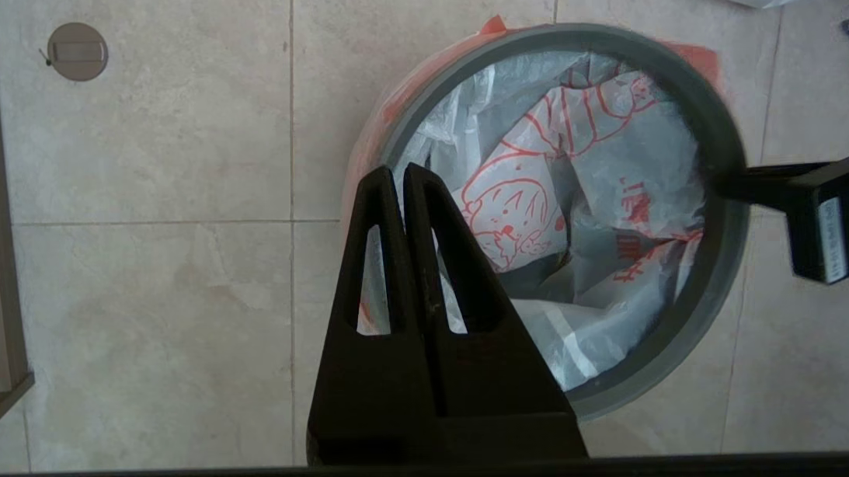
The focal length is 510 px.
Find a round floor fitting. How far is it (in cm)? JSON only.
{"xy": [78, 52], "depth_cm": 53.5}
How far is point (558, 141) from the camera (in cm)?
34.5
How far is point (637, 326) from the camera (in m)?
0.362
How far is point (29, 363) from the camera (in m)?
0.578
